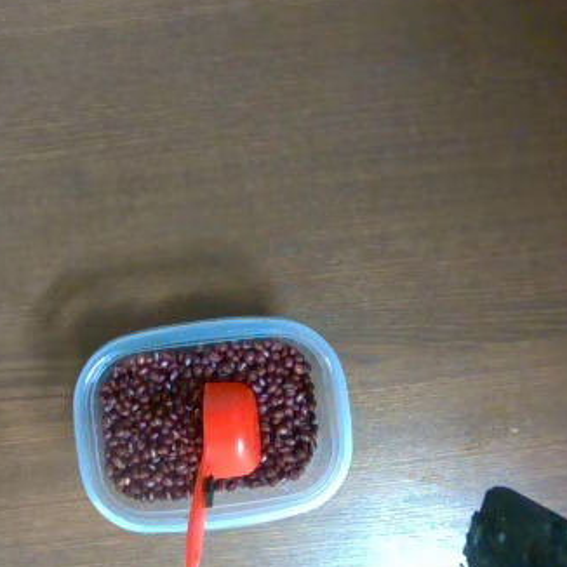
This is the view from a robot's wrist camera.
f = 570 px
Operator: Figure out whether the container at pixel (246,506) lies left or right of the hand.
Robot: right
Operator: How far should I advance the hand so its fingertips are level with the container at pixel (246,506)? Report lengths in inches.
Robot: 7.1
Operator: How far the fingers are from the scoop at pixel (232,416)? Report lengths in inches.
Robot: 9.4
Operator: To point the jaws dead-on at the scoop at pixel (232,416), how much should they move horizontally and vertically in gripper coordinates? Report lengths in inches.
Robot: 0.5 right, then 5.0 down
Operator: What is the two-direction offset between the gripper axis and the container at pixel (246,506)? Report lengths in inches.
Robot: 0.8 right, then 6.9 down
